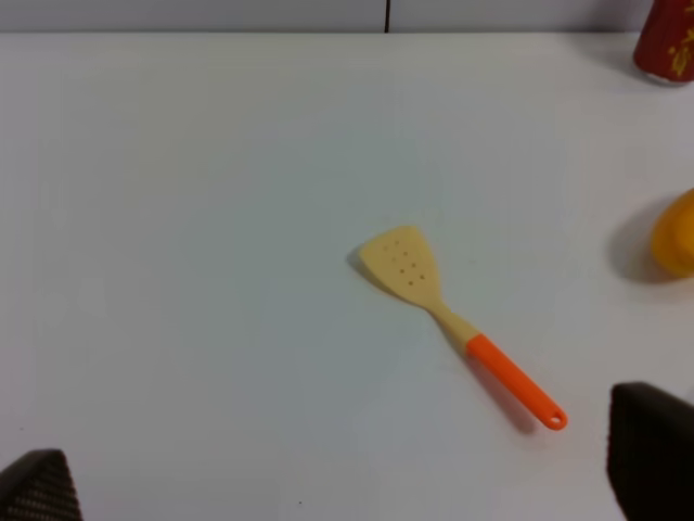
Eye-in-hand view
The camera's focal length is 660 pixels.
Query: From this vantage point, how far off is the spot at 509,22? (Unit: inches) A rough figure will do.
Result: 28 in
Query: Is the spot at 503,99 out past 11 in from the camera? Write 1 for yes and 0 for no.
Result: 1
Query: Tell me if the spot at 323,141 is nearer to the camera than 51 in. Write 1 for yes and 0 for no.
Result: 1
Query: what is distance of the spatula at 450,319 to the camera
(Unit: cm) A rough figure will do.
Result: 45 cm
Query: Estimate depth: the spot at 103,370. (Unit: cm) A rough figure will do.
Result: 42 cm
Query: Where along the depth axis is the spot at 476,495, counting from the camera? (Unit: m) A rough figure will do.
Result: 0.38 m
